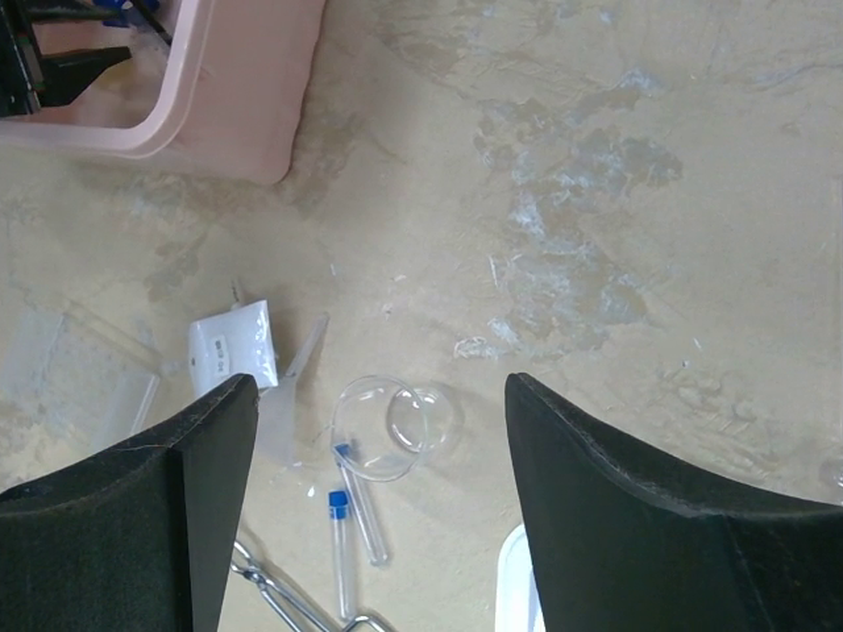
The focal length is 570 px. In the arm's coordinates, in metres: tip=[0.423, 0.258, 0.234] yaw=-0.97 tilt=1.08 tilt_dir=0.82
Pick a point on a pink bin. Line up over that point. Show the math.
Pink bin: pixel (202, 117)
Spot straight below the gripper: (519, 397)
Offset right in the picture ~ -0.145 m
Offset up in the picture ~ 0.151 m
Picture right, in the arm's axes = (cos(yaw), sin(yaw)) = (cos(-0.97), sin(-0.97)) = (0.565, -0.825)
Picture up, in the arm's axes = (-sin(yaw), cos(yaw)) = (0.825, 0.565)
Move = offset right * picture right + offset up * picture up = -0.145 * (0.565, -0.825) + 0.151 * (0.825, 0.565) = (0.043, 0.205) m
Goal = tip + move = (0.423, 0.258) + (0.043, 0.205) = (0.466, 0.463) m
Length of the move = sqrt(0.043**2 + 0.205**2) = 0.209 m
Lined up before moving (within 0.02 m)? 0.209 >= 0.02, so no
